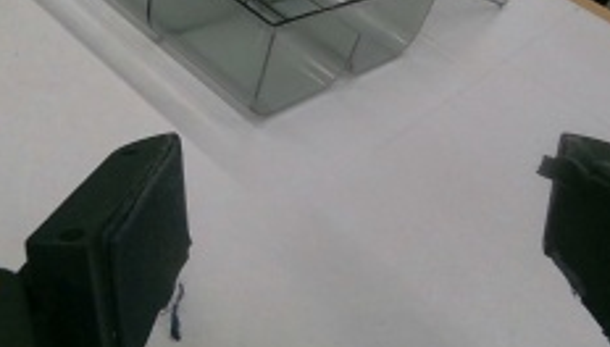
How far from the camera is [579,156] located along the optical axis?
0.303 ft

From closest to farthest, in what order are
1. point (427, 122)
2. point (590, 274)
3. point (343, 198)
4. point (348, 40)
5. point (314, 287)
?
point (590, 274)
point (314, 287)
point (343, 198)
point (348, 40)
point (427, 122)

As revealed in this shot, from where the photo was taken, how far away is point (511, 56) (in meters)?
0.324

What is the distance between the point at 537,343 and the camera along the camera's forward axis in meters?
0.179

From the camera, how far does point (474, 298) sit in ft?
0.608

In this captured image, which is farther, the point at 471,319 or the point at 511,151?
the point at 511,151

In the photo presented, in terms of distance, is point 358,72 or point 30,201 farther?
point 358,72

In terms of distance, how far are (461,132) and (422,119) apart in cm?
1.9

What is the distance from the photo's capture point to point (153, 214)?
0.086m

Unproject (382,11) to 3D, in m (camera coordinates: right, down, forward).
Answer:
(0.033, -0.068, 0.236)

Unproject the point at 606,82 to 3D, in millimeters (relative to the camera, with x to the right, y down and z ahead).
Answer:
(180, -54, 333)

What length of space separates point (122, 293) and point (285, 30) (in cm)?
13.1

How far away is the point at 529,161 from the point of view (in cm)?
25.1

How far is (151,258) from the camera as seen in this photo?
86 mm

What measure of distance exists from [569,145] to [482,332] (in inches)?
3.84

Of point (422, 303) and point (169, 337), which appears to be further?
point (422, 303)

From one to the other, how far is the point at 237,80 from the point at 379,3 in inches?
2.68

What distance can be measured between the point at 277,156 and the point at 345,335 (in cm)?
7.3

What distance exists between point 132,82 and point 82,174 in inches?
2.03

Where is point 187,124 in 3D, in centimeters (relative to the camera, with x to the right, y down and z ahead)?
(-4.2, -1.8, 20.8)

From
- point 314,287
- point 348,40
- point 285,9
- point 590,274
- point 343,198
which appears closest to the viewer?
point 590,274

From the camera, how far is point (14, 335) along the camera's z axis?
6.1cm

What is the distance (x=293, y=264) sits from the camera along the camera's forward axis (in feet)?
0.576
